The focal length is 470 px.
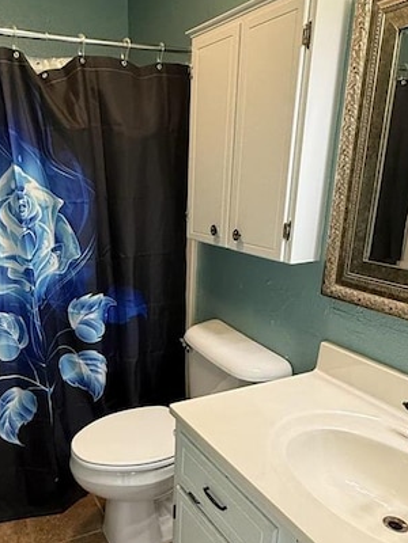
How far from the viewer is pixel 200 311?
2096mm

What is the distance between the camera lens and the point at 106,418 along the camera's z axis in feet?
5.70

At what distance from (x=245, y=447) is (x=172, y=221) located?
1188 millimetres

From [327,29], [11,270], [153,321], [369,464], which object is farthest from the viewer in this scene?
[153,321]

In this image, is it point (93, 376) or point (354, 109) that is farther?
point (93, 376)

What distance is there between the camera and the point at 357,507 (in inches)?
42.2

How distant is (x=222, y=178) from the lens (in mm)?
1636

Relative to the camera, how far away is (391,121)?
1301 millimetres

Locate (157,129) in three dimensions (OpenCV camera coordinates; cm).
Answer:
(-20, -54, 194)

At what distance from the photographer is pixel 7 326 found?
174cm

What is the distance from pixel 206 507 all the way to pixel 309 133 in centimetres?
102

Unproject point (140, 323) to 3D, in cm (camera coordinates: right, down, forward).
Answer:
(-29, 24, 204)

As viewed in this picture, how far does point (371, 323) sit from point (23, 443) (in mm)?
1412

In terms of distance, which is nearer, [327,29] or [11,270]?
[327,29]

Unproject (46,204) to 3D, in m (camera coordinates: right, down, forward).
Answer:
(-0.60, -0.24, 1.75)

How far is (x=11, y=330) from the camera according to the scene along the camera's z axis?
1746 millimetres

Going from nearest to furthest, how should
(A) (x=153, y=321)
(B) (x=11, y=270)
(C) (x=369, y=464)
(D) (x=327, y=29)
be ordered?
(C) (x=369, y=464)
(D) (x=327, y=29)
(B) (x=11, y=270)
(A) (x=153, y=321)

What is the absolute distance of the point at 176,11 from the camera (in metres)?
2.10

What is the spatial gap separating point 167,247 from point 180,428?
0.99 m

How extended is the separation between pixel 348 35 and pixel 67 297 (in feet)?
4.11

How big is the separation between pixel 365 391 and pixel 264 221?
0.57 metres

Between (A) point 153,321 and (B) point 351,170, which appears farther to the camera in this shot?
(A) point 153,321

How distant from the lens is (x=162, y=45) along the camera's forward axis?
2.03m
